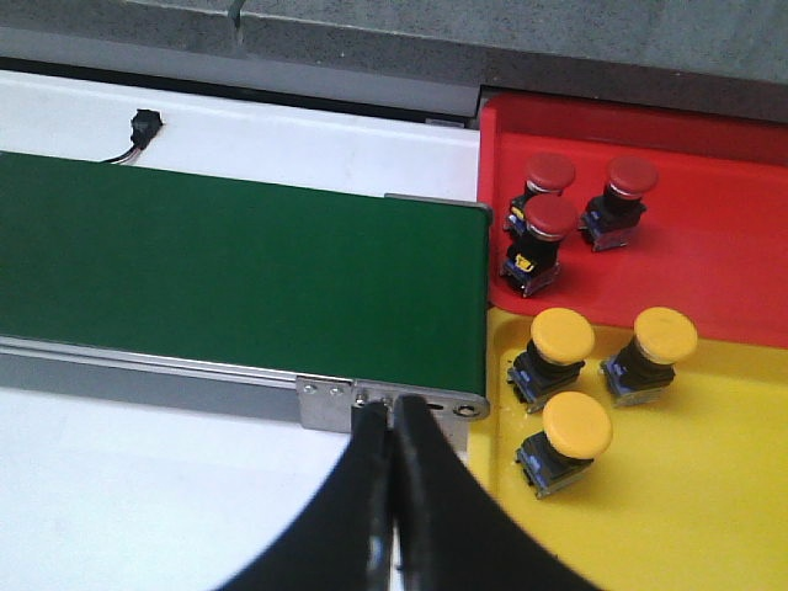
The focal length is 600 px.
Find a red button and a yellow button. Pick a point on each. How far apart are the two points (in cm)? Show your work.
Red button: at (550, 171), depth ≈ 45.2 cm
Yellow button: at (579, 427), depth ≈ 33.1 cm
Offset across the image ≈ 16.2 cm
Depth offset = 45.2 - 33.1 = 12.1 cm
Straight-line distance = √(offset across the image² + depth offset²) = √(16.2² + 12.1²) = 20.2 cm
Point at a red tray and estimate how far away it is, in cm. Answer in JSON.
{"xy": [707, 251], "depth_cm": 51.2}
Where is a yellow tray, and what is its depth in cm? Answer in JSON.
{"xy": [680, 507], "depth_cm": 38.2}
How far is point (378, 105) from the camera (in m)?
0.603
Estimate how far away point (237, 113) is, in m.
0.594
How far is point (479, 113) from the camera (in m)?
0.577
